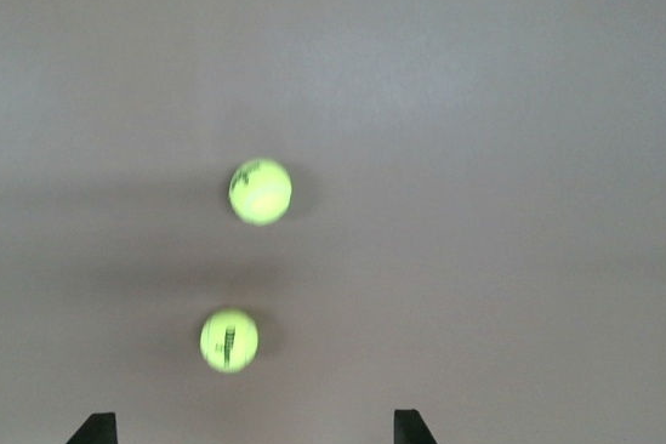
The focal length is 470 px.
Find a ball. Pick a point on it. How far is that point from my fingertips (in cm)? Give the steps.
Where the fingertips would meet: at (255, 419), depth ≈ 16.4 cm
Ball: at (261, 185), depth ≈ 49.6 cm
Ahead = object depth − fingertip depth = 49.6 − 16.4 = 33.2 cm
Right of the fingertips ≈ -1.6 cm
Down from the fingertips ≈ -12.6 cm
Total distance = √(ahead² + right² + down²) = √(33.2² + (-1.6)² + (-12.6)²) = 35.5 cm
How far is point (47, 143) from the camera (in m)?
0.540
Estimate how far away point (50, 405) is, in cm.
63.2
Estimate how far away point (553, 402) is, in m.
0.618
